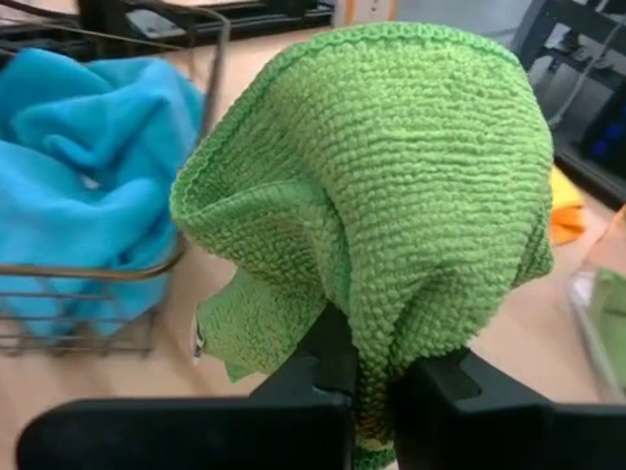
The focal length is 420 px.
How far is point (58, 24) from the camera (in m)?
0.47
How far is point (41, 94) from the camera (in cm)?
32.5
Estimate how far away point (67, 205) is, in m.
0.26
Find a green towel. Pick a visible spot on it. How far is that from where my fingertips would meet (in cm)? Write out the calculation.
Where the fingertips would meet: at (376, 309), depth ~ 10.9 cm
Green towel: at (371, 183), depth ~ 8.0 cm
Forward = object depth - fingertip depth = 8.0 - 10.9 = -2.9 cm
Right of the fingertips ~ -0.4 cm
Down from the fingertips ~ -2.9 cm
Distance = sqrt(forward**2 + right**2 + down**2) = sqrt((-2.9)**2 + (-0.4)**2 + (-2.9)**2) = 4.1 cm
